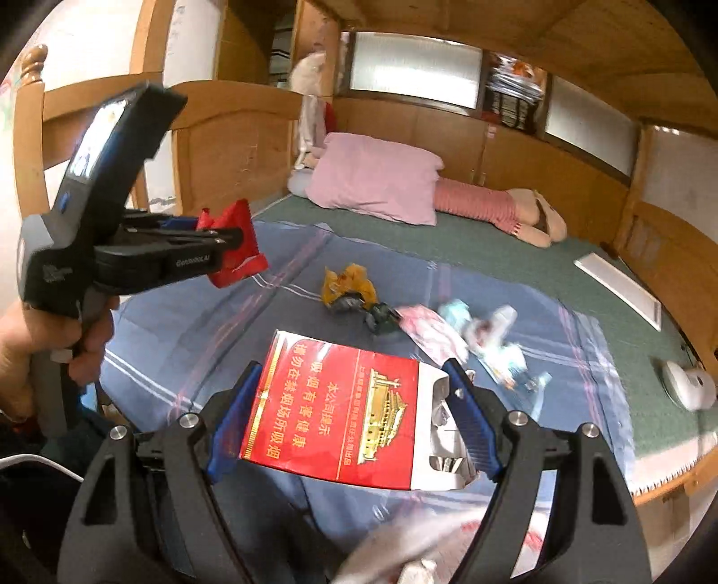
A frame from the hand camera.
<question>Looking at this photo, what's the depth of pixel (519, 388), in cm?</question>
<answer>38.7</answer>
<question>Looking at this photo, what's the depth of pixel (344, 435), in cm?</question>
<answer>9.3</answer>
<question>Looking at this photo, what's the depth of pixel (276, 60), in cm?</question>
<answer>219.1</answer>
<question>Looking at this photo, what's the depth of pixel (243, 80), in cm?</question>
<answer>188.1</answer>
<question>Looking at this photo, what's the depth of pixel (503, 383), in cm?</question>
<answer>39.2</answer>
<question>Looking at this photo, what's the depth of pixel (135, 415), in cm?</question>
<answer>27.8</answer>
